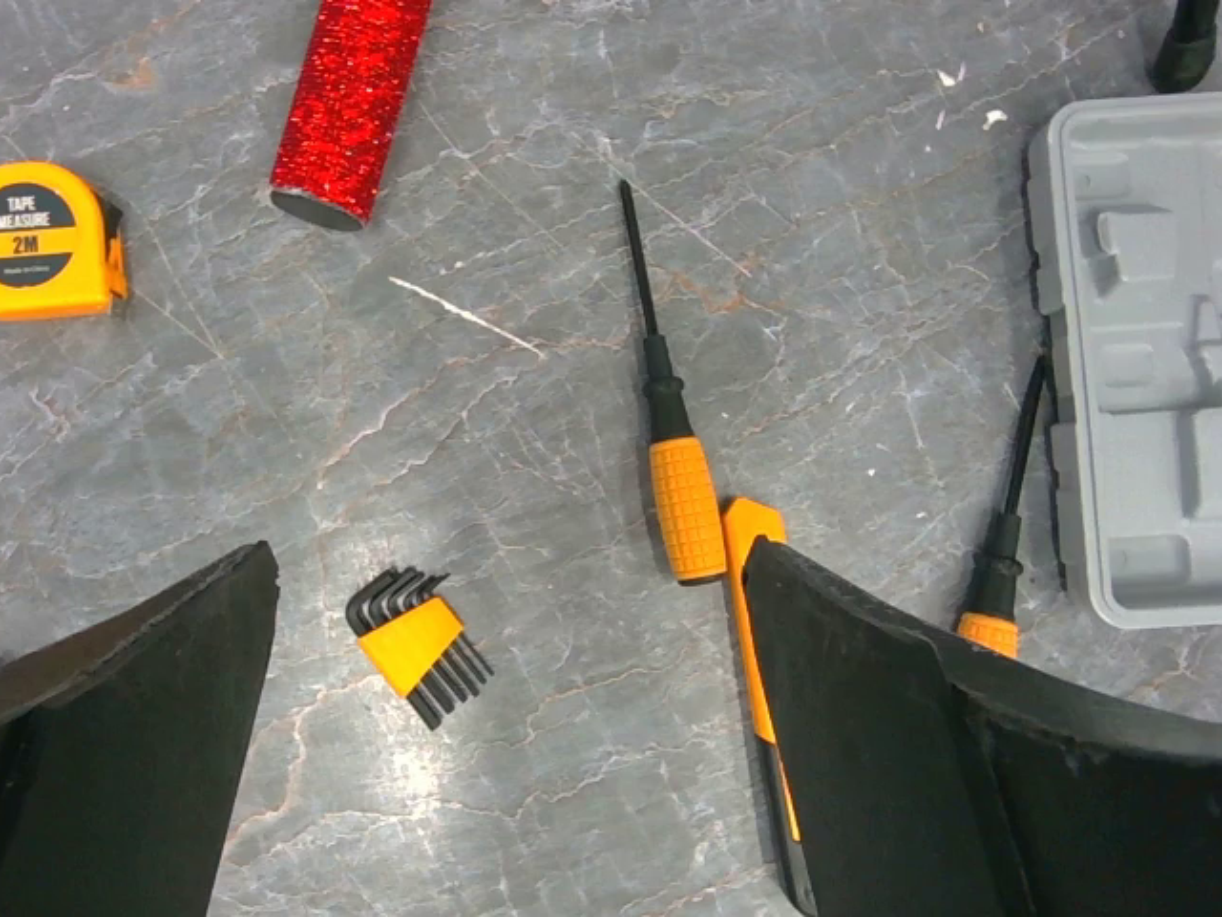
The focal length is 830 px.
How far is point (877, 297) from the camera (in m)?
0.332
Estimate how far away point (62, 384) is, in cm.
32.8
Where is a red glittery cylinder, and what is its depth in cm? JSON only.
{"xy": [333, 104], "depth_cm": 30.0}
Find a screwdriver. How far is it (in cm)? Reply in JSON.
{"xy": [680, 476], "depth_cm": 30.8}
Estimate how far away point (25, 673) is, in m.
0.088
